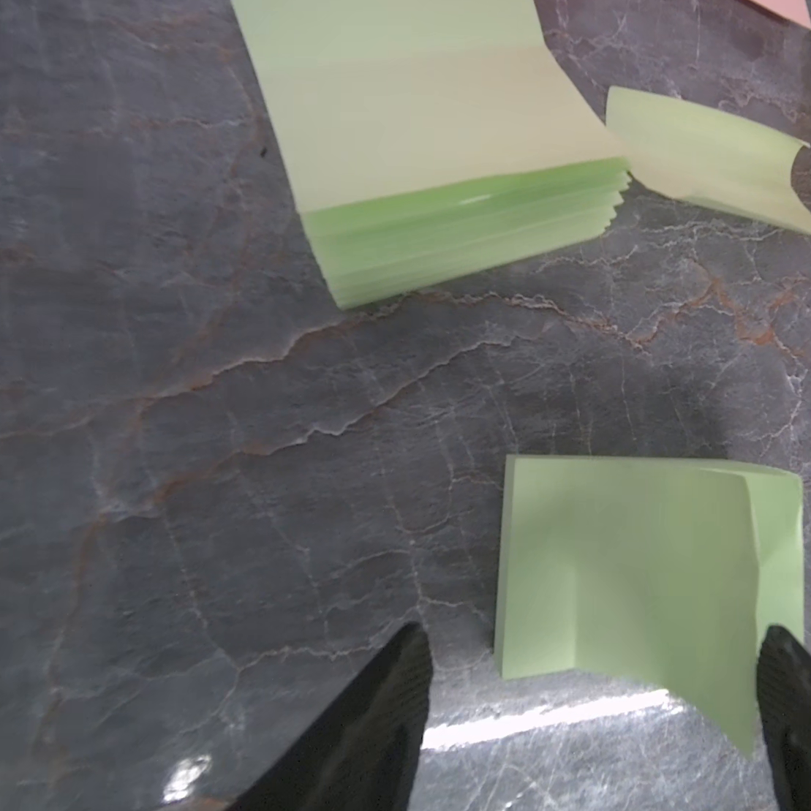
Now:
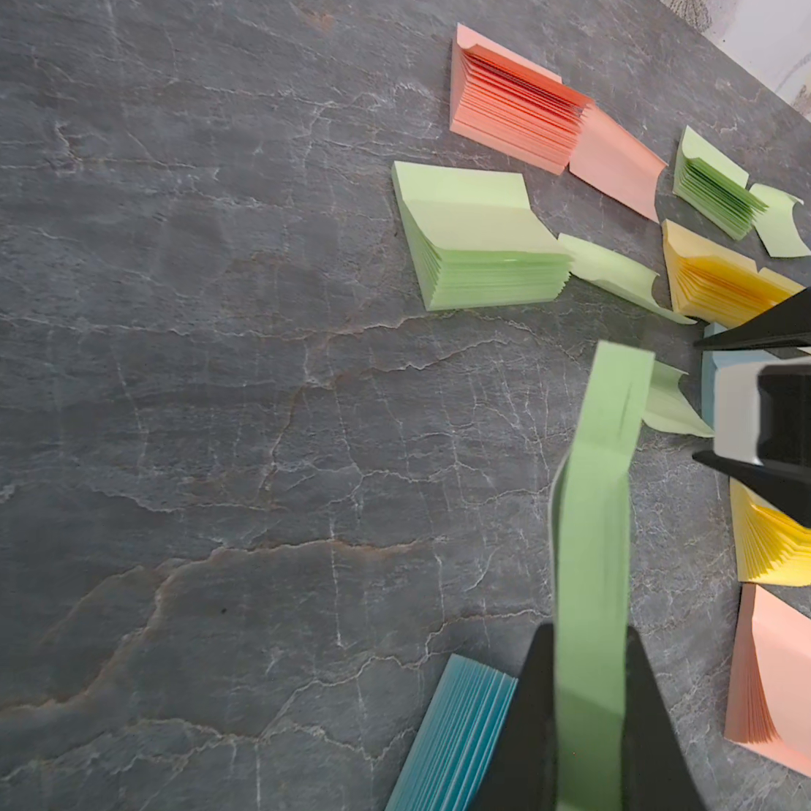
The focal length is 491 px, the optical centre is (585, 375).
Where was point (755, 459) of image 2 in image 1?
moved
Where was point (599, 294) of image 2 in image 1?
[687, 209]
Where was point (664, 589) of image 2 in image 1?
hidden
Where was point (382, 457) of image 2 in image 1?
[273, 623]
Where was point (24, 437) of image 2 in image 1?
out of view
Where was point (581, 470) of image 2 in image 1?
moved
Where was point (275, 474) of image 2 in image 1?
[61, 709]
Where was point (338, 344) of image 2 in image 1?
[161, 421]
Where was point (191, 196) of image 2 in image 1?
out of view
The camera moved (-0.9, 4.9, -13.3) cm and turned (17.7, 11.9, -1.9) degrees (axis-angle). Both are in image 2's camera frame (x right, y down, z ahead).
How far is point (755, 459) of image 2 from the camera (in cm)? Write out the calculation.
In image 1: it moved, so can't triangulate
Estimated depth ≈ 17.0 cm
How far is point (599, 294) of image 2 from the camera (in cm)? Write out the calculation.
In image 1: (687, 209)
Lens distortion: small, but non-square pixels can throw off triangulation
Estimated depth ≈ 31.4 cm
